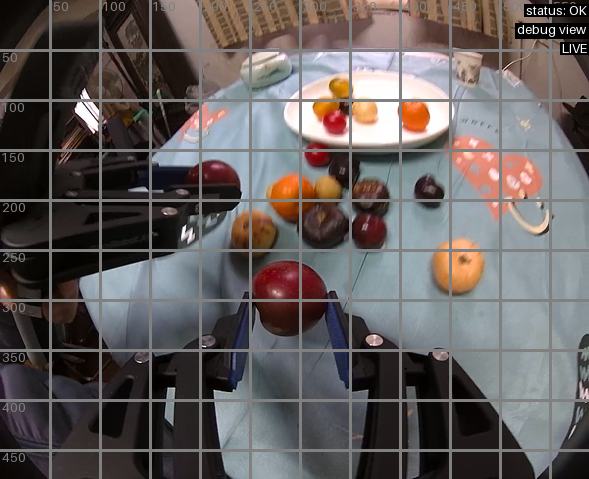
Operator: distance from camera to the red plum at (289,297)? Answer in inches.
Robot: 4.0in.
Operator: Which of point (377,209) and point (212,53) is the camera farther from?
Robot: Point (212,53).
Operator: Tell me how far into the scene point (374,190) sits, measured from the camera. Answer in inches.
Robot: 7.8in.
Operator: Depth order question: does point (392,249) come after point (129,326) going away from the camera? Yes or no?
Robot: No.
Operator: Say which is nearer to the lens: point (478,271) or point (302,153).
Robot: Point (478,271).
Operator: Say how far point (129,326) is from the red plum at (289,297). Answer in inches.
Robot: 9.8in.
